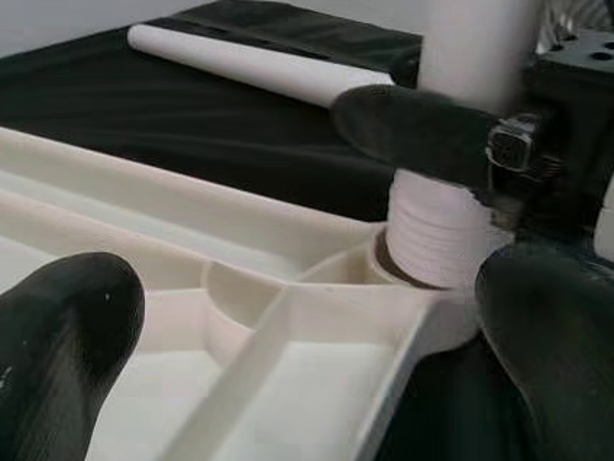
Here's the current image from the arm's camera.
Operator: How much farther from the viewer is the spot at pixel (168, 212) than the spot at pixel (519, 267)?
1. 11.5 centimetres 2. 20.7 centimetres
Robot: 2. 20.7 centimetres
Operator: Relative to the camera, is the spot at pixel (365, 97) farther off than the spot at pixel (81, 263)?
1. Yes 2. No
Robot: 1. Yes
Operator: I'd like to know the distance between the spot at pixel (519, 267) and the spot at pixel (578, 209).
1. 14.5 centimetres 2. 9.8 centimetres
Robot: 2. 9.8 centimetres
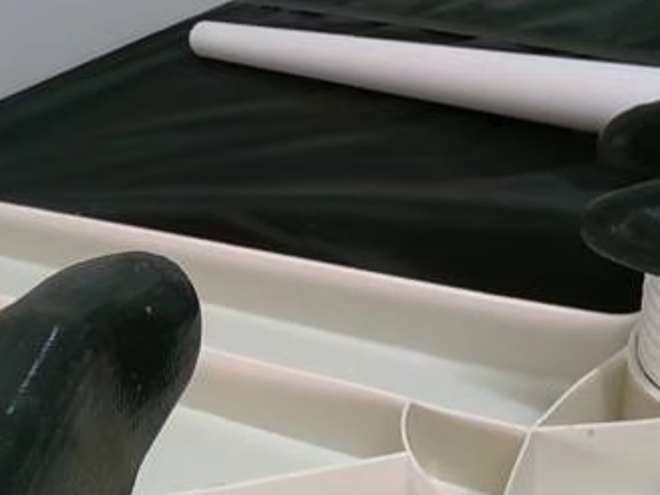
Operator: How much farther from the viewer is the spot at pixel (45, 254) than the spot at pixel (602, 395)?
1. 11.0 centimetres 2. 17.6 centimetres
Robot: 1. 11.0 centimetres
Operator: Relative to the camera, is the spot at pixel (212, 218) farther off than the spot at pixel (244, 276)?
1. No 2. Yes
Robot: 2. Yes
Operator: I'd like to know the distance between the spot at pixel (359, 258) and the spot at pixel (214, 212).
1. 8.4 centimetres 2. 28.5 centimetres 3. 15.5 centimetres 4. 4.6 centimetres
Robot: 1. 8.4 centimetres
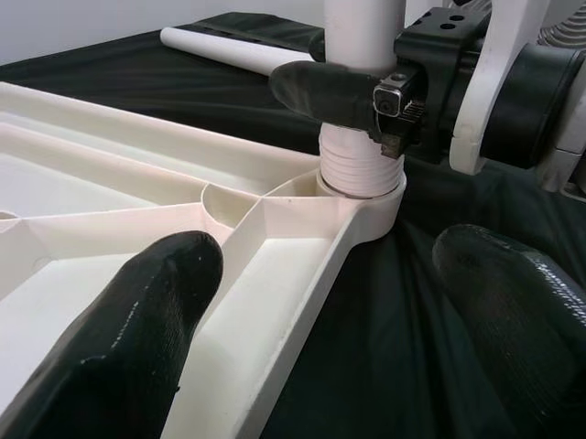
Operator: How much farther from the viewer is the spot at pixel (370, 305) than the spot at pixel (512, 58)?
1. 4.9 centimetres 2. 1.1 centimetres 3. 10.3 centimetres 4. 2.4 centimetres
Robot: 1. 4.9 centimetres
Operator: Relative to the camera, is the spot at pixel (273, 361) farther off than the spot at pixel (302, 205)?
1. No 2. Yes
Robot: 1. No
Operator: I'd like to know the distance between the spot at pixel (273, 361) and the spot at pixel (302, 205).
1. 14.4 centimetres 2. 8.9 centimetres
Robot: 2. 8.9 centimetres
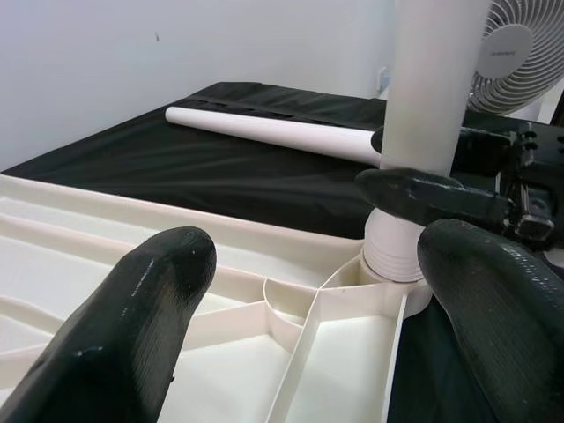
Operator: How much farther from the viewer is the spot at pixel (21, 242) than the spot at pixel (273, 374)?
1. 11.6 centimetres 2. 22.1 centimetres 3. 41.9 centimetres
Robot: 1. 11.6 centimetres
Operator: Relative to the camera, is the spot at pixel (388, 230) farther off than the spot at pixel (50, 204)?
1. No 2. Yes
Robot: 1. No
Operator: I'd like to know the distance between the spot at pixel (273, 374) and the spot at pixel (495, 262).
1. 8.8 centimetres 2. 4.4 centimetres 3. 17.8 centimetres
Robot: 3. 17.8 centimetres
